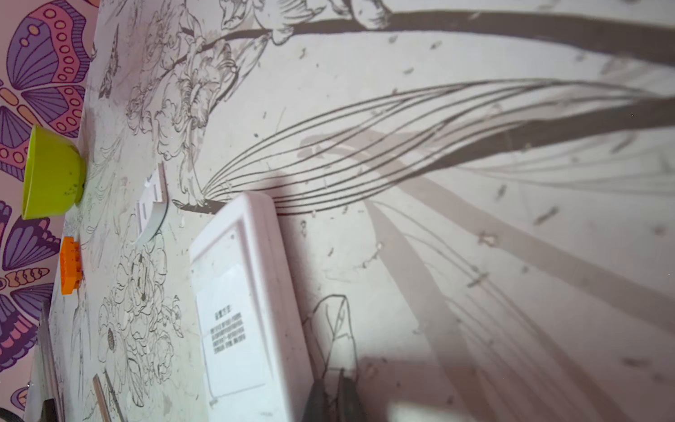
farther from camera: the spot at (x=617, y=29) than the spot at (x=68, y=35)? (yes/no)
no
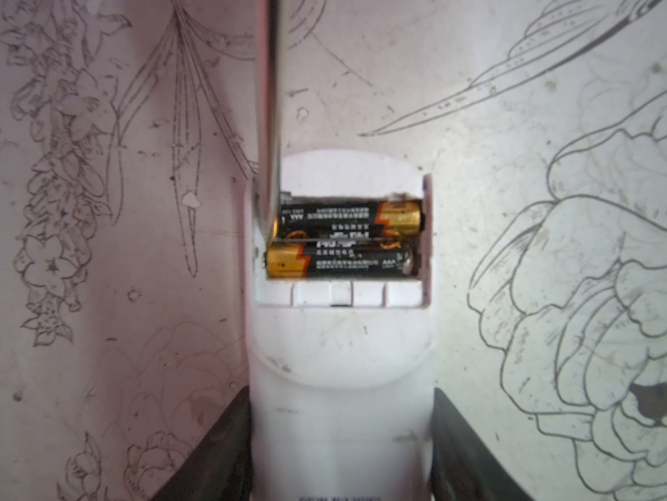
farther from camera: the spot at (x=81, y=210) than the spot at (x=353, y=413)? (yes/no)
yes
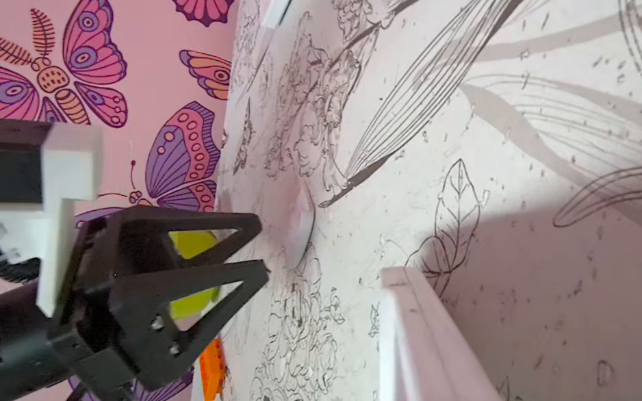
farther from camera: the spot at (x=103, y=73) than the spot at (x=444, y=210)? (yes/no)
yes
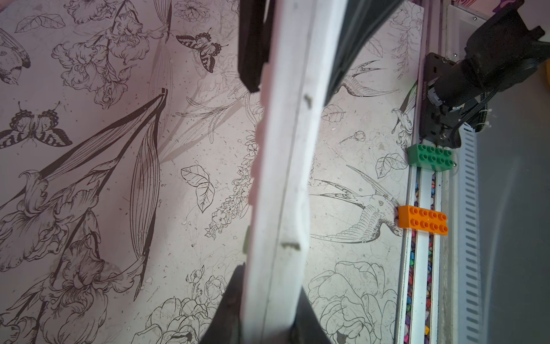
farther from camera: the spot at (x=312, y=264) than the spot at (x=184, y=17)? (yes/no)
no
